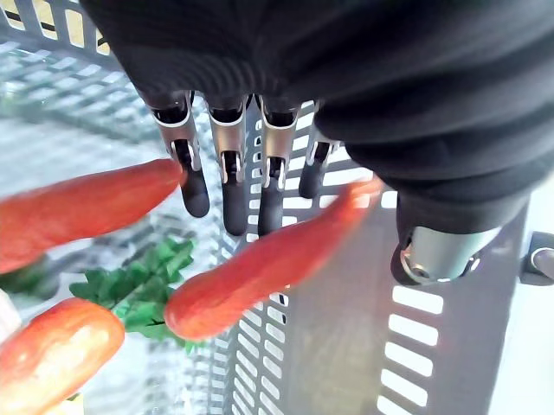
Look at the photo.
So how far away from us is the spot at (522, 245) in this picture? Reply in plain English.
The z-distance from the camera to the spot at (522, 245) is 0.082 metres.
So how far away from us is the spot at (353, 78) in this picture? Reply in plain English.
The z-distance from the camera to the spot at (353, 78) is 0.058 metres.
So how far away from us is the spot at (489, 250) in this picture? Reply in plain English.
The z-distance from the camera to the spot at (489, 250) is 0.090 metres.
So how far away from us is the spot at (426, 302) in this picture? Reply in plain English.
The z-distance from the camera to the spot at (426, 302) is 0.119 metres.
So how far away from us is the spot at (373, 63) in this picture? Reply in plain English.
The z-distance from the camera to the spot at (373, 63) is 0.053 metres.
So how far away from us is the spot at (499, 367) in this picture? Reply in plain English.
The z-distance from the camera to the spot at (499, 367) is 0.099 metres.
